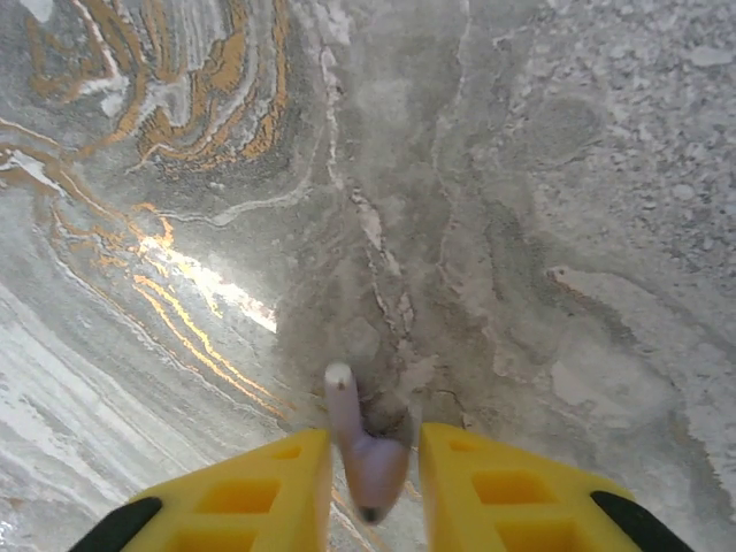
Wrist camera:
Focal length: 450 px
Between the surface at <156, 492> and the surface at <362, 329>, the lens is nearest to the surface at <156, 492>.
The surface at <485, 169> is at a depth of 7.7 cm.
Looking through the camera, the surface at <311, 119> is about 7.7 cm away.
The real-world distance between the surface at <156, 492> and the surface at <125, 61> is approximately 7.1 cm.
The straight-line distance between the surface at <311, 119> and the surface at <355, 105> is 0.8 cm.
